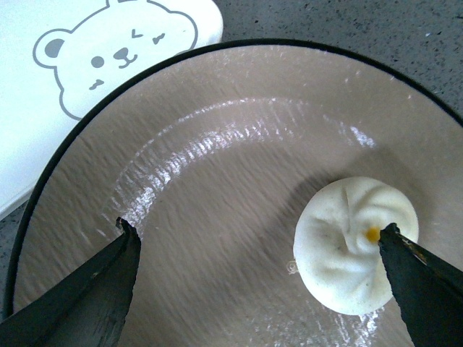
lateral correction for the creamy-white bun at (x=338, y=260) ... right
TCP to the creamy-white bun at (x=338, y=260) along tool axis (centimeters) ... 0.8
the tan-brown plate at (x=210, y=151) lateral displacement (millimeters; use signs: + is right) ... -20
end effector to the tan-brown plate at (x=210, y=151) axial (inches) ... 2.5
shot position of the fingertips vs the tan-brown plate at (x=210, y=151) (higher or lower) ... lower
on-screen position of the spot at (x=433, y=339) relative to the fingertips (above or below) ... below
